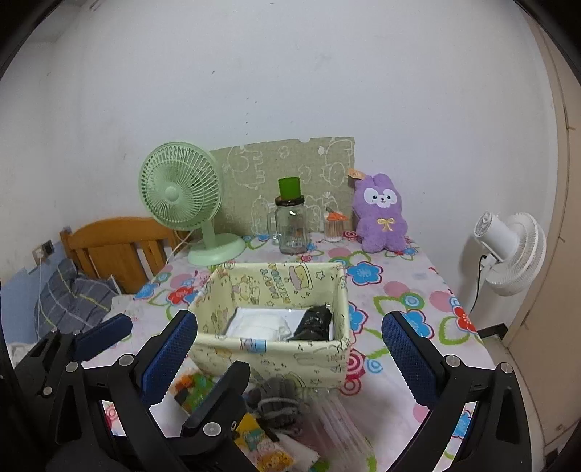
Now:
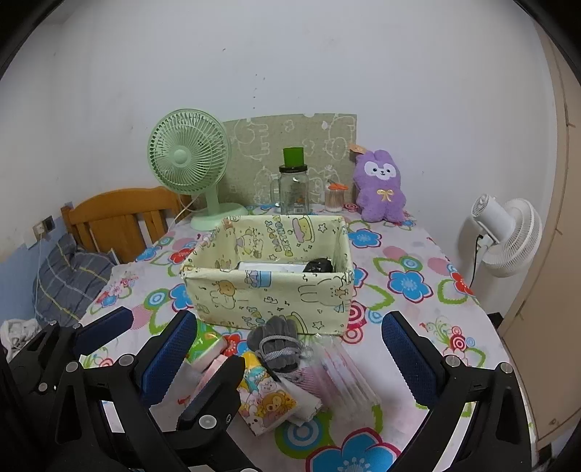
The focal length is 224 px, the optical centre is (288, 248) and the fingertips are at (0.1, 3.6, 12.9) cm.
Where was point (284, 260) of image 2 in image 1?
[282, 306]
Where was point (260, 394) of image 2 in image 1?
[259, 453]
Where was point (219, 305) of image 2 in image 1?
[217, 364]
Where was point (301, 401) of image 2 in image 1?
[299, 456]
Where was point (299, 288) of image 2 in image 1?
[295, 355]
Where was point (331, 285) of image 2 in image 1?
[327, 352]
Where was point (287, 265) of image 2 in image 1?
[285, 311]
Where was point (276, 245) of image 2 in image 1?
[273, 293]
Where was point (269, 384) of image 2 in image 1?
[267, 444]
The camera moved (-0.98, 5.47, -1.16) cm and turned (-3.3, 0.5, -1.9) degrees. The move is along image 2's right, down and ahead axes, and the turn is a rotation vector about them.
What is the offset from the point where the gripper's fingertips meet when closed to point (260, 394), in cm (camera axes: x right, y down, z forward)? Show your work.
Same point in image 1: (259, 453)
Lens distortion: too large to triangulate
Depth ≈ 16.2 cm
Right of the camera ≈ -2.5 cm
Down from the camera ≈ 12.5 cm
From the fingertips = (right, down, depth) − fingertips = (-2.5, 12.5, 16.2) − (0.1, 3.6, 12.9) = (-2.6, 8.9, 3.3) cm
Would closing now pinch that exact spot? no
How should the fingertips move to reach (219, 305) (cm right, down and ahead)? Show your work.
Same point in image 1: (217, 364)
Lens distortion: too large to triangulate
Depth ≈ 25.0 cm
Right of the camera ≈ -8.1 cm
Down from the camera ≈ 6.7 cm
From the fingertips = (right, down, depth) − fingertips = (-8.1, 6.7, 25.0) − (0.1, 3.6, 12.9) = (-8.2, 3.1, 12.1) cm
Would closing now pinch that exact spot? no
